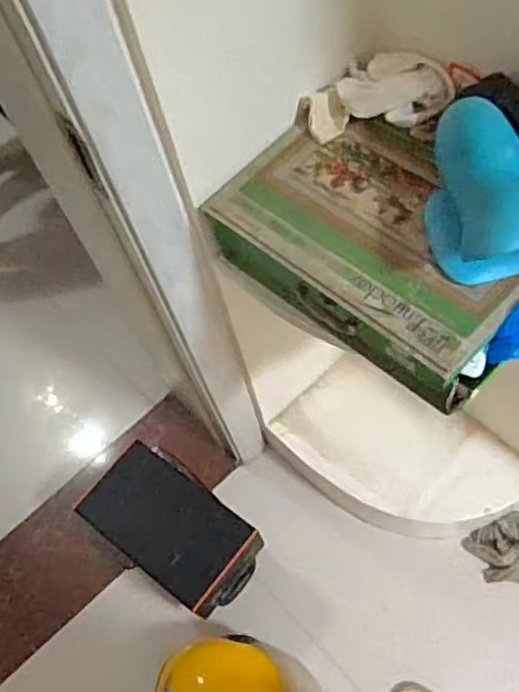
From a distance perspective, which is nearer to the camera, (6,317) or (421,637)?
(421,637)

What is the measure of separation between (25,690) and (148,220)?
1.04m

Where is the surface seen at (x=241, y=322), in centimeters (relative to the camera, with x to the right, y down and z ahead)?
(-3.7, -4.4, 132.3)

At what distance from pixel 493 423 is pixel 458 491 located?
18.3 centimetres

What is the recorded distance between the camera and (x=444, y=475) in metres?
1.26

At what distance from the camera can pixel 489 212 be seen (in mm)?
684

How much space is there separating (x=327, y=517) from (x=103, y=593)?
514mm

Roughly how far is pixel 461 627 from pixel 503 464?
0.33 m

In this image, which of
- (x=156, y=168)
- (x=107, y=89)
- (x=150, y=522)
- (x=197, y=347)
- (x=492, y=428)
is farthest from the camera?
(x=492, y=428)

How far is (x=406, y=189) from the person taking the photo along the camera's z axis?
2.579ft

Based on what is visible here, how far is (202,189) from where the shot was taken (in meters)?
0.82

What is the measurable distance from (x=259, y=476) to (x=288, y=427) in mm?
144

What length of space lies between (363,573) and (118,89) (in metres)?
1.04

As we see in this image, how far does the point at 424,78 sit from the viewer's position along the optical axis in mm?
820

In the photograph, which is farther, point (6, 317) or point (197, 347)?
point (6, 317)

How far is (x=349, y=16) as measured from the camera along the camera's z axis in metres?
0.85

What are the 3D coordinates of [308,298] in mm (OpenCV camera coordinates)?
(62, -57, 827)

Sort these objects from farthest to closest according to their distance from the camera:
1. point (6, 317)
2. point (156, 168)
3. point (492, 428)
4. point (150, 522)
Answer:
point (6, 317), point (492, 428), point (150, 522), point (156, 168)

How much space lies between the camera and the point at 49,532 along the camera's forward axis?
1.43 m

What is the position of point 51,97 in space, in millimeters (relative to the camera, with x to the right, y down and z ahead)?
(-209, -245, 667)

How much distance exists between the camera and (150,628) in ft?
4.15

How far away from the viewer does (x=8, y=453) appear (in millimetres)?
2105

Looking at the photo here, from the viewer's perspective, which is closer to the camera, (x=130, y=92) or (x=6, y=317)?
(x=130, y=92)
